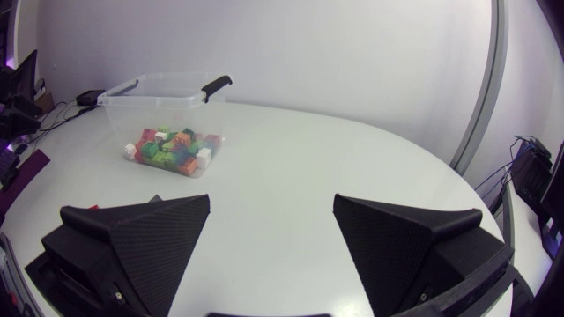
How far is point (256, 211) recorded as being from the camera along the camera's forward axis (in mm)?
334

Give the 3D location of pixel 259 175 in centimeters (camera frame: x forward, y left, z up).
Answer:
(41.5, 3.0, -5.7)

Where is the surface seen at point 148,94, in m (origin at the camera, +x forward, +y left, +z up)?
(0.465, 0.349, 0.149)

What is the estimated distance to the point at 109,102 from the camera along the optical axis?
0.958 ft

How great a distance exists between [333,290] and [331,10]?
72.3 cm

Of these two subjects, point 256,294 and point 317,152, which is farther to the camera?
point 317,152

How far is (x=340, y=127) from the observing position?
63.8 centimetres

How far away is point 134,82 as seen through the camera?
417mm

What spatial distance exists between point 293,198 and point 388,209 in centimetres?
31.4

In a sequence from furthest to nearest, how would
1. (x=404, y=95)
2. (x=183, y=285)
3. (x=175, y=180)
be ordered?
(x=404, y=95) > (x=175, y=180) > (x=183, y=285)

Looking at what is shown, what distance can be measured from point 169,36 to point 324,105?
692mm

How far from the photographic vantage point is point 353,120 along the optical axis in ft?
2.36

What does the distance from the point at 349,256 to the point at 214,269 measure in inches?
7.97

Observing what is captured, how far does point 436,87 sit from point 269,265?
32.21 inches

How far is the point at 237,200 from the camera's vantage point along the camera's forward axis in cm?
35.3

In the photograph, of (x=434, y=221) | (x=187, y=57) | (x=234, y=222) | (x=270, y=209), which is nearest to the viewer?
(x=434, y=221)

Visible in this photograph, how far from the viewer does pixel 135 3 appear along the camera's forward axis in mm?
567

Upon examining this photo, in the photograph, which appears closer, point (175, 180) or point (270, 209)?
point (270, 209)

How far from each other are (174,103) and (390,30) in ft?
2.24

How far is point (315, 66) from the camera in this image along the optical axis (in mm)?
642

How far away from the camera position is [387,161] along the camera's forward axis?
48.9cm

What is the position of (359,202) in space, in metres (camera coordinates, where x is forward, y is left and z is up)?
(0.078, -0.037, -0.023)

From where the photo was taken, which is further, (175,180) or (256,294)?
(175,180)
